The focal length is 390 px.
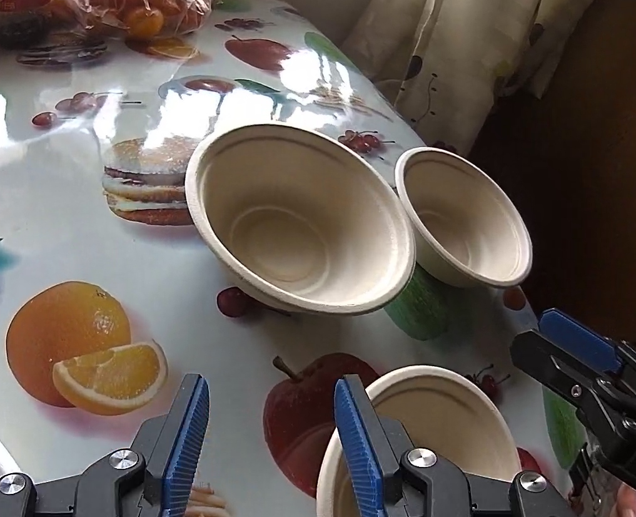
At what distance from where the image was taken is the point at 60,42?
274 mm

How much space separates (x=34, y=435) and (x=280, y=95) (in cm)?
34.5

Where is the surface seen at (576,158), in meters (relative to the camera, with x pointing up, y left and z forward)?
(0.252, -0.639, 0.764)

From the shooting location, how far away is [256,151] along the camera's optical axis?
225 mm

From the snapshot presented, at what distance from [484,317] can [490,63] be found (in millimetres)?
420

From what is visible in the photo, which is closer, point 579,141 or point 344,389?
point 344,389

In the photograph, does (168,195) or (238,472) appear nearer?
(238,472)

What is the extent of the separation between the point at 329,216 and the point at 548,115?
0.871 meters

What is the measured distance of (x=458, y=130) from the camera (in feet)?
1.866

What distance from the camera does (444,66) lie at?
0.516 meters

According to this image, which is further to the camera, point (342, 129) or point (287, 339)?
point (342, 129)

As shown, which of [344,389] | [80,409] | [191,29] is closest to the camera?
[344,389]

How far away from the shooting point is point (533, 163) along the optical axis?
85.4 cm

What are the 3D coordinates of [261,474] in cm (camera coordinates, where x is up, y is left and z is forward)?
(-10.1, 2.5, 15.9)

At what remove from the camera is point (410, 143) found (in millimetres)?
393

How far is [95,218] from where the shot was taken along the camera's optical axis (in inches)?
7.60

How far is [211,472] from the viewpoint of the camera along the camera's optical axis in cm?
14.9

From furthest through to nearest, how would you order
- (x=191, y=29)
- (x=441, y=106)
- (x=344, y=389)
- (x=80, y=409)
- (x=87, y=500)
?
(x=441, y=106) → (x=191, y=29) → (x=80, y=409) → (x=344, y=389) → (x=87, y=500)

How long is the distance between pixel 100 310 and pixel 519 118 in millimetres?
1026

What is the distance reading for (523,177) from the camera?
881 mm

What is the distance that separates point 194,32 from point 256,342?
37.8 centimetres

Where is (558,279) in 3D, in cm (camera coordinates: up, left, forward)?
(-4.0, -61.0, 83.2)

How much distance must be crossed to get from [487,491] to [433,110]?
0.582 meters
